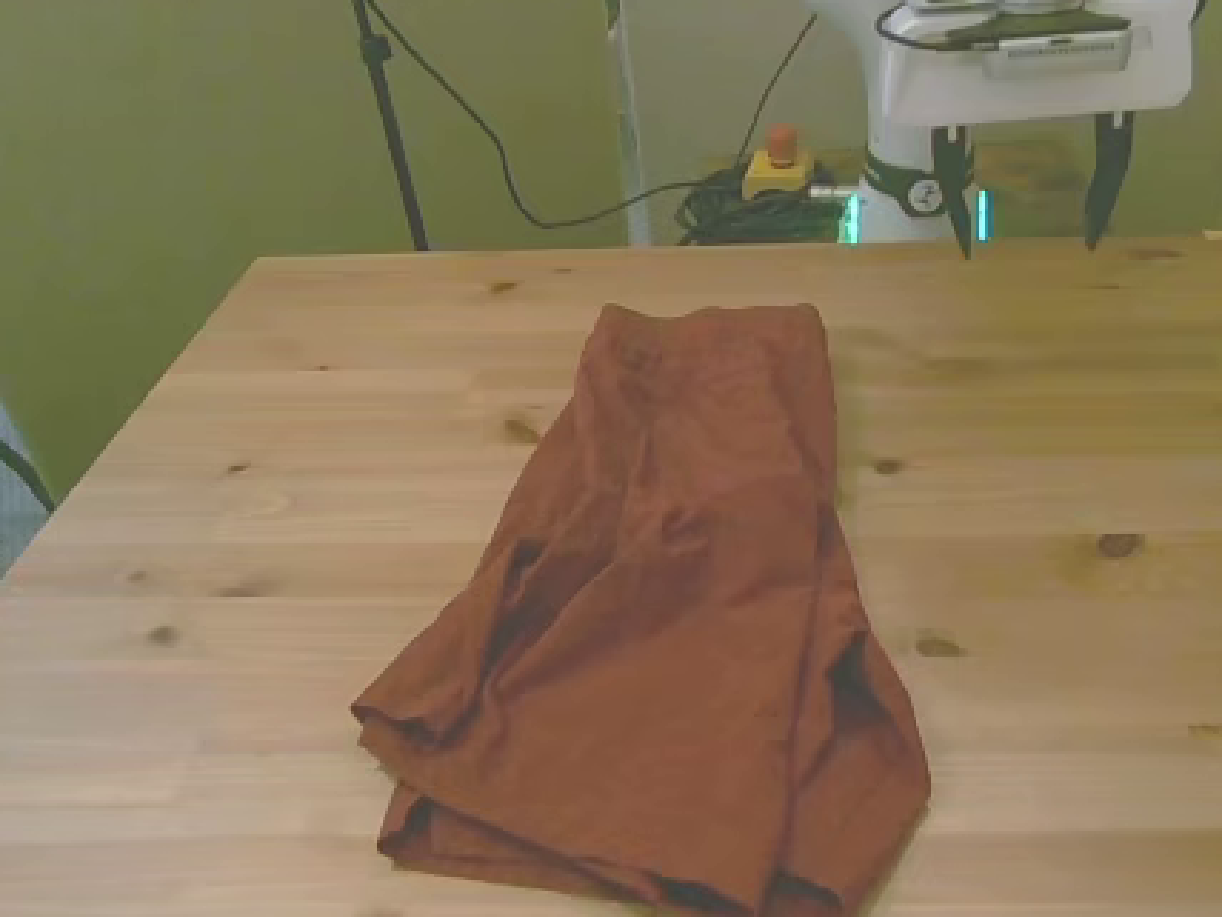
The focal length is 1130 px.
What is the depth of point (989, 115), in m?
0.721
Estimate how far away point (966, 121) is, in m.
0.723
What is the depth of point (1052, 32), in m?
0.684
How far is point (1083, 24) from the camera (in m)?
0.694
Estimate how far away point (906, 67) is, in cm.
70.3
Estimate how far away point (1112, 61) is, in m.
0.704
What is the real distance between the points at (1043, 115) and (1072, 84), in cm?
2.6
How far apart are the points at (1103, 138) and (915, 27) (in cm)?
15.1
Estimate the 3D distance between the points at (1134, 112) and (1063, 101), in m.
0.051
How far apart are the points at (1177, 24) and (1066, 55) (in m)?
0.068
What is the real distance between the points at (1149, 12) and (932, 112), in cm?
14.3
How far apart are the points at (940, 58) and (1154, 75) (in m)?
0.135
